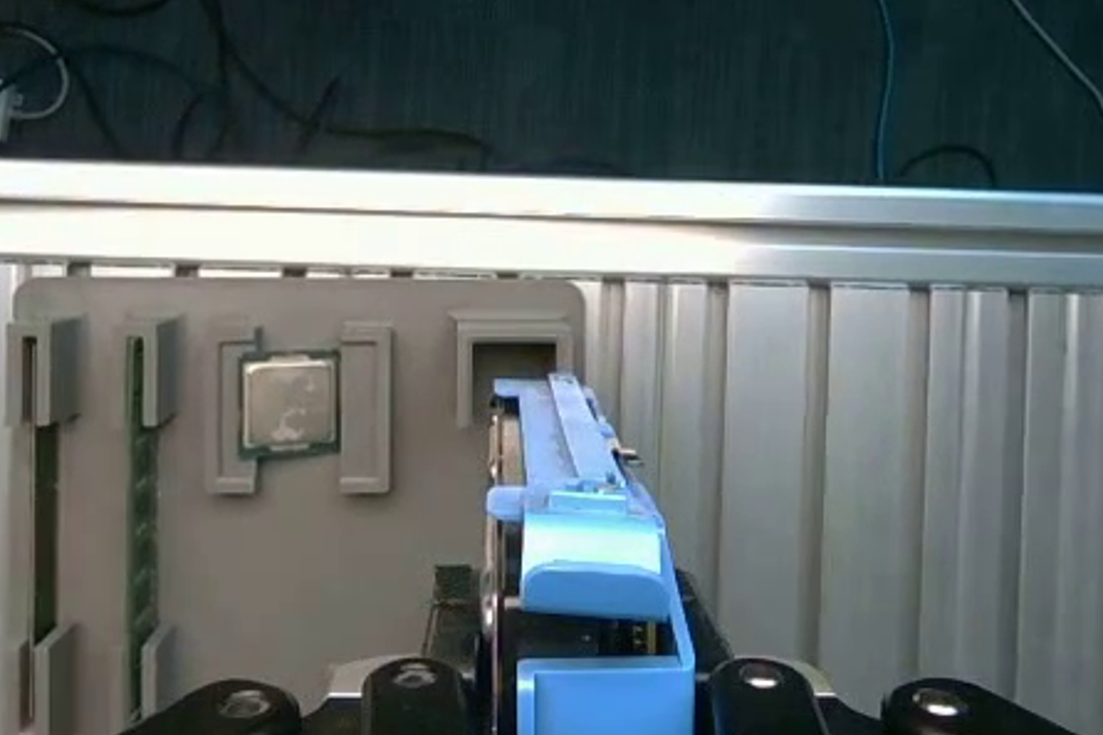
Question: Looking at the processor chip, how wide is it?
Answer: 3.3 centimeters

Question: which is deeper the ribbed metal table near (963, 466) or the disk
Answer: the ribbed metal table

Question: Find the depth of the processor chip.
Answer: 34.9 centimeters

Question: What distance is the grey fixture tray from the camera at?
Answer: 35.3 centimeters

